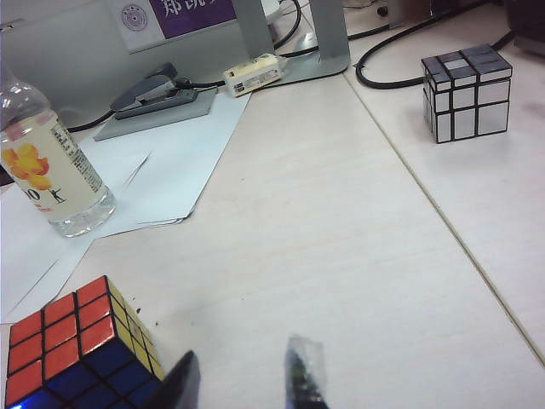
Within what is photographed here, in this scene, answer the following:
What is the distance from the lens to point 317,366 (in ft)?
0.696

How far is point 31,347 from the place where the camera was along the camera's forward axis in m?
0.201

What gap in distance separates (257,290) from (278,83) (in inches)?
14.38

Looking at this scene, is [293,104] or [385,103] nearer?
[385,103]

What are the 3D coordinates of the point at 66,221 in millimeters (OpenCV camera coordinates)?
(-201, 18, 372)

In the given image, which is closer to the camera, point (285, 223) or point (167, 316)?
point (167, 316)

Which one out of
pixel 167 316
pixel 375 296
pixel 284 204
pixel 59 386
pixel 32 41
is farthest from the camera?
pixel 32 41

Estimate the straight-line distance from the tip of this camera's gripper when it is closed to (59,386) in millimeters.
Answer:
140

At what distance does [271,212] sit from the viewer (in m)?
0.330

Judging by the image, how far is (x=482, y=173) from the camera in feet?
0.974

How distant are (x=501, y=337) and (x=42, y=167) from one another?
0.363m

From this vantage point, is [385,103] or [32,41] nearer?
[385,103]

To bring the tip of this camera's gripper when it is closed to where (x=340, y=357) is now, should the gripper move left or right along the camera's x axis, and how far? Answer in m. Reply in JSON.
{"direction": "right", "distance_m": 0.043}

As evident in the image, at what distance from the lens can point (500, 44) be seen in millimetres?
454

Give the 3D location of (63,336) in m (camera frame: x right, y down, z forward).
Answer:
(-0.110, 0.068, 0.200)

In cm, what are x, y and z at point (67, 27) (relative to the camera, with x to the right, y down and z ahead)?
(-30.7, -25.7, 56.9)

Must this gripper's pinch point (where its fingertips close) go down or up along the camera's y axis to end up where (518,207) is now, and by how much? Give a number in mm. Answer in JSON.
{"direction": "up", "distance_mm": 34}

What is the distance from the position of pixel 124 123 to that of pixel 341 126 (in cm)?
35.2

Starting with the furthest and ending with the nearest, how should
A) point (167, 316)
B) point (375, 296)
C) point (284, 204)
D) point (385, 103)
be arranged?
1. point (385, 103)
2. point (284, 204)
3. point (167, 316)
4. point (375, 296)

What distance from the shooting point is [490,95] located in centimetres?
30.7

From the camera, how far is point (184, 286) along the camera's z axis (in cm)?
28.9

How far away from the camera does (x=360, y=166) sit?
347 millimetres

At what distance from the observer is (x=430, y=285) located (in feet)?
0.762

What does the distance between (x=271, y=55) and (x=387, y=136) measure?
264 mm

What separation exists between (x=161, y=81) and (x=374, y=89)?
31.3 cm

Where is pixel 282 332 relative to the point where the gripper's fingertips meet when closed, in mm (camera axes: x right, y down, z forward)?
(12, 41, 140)

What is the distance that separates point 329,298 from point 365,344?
0.038 m
